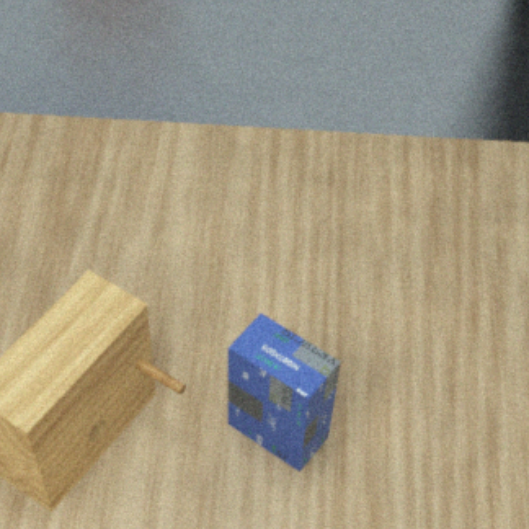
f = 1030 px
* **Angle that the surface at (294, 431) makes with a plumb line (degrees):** 0
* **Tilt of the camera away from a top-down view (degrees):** 39
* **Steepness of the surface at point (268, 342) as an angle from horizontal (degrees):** 0
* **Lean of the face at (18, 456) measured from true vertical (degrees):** 0
